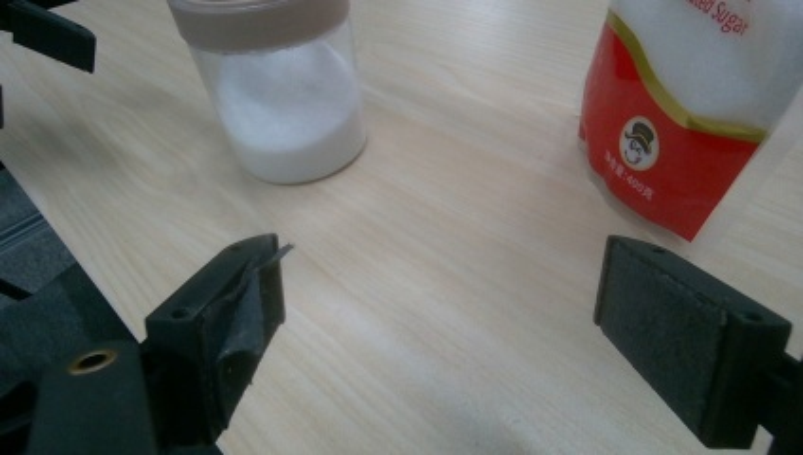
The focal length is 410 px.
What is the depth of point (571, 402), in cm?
14.2
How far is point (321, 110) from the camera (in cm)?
20.5
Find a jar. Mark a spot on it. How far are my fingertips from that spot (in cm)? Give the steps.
Where the fingertips would meet: at (433, 251), depth ≈ 11.2 cm
Jar: at (271, 50), depth ≈ 17.4 cm
Ahead = object depth − fingertip depth = 17.4 − 11.2 = 6.2 cm
Right of the fingertips ≈ -6.4 cm
Down from the fingertips ≈ -8.2 cm
Total distance = √(ahead² + right² + down²) = √(6.2² + (-6.4)² + (-8.2)²) = 12.1 cm
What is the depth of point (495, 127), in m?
0.26
